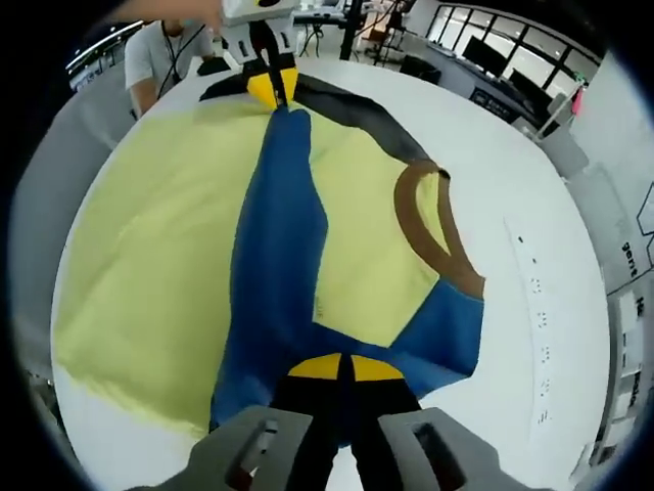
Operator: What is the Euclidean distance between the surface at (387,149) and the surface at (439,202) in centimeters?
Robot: 7.5 cm
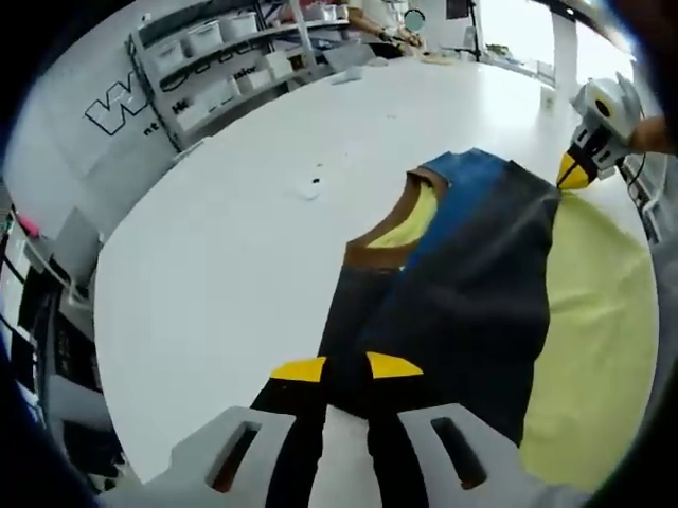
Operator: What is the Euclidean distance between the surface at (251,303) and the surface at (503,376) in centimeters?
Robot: 21.5 cm
